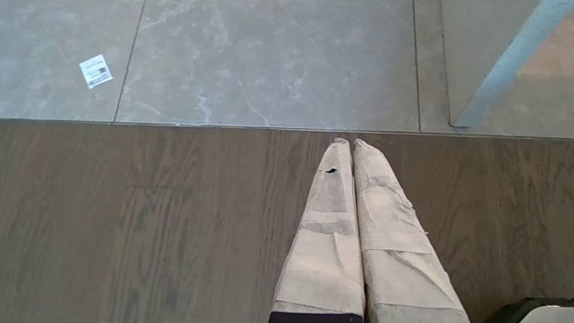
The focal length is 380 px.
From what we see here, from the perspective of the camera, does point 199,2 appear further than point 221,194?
Yes

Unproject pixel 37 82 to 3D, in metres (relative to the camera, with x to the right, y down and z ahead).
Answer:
(-0.544, -0.172, 0.865)

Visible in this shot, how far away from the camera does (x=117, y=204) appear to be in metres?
0.748

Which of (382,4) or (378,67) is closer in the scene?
(378,67)

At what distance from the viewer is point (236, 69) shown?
0.841 m

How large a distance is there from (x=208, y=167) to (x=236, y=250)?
0.176m

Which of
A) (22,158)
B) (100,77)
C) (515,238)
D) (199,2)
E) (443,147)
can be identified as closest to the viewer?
(515,238)

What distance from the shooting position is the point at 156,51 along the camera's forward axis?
2.868ft

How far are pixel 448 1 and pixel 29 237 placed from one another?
980mm

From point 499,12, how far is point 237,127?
0.508 m

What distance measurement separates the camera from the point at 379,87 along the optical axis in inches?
31.35

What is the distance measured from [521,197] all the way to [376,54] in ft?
1.382

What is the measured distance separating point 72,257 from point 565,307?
77.8 cm

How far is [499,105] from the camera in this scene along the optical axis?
75.3 cm

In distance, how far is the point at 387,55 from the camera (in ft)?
2.704

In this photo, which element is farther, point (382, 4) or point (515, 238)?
point (382, 4)

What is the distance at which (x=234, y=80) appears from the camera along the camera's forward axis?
32.74 inches

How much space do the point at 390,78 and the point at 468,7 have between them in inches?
7.86

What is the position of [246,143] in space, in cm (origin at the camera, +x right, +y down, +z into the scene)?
(-8.1, -3.6, 77.4)

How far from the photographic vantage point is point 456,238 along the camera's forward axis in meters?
0.673

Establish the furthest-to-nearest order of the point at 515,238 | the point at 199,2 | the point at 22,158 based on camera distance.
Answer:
the point at 199,2
the point at 22,158
the point at 515,238

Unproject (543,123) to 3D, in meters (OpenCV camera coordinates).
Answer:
(0.527, -0.078, 0.732)

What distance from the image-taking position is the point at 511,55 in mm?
521
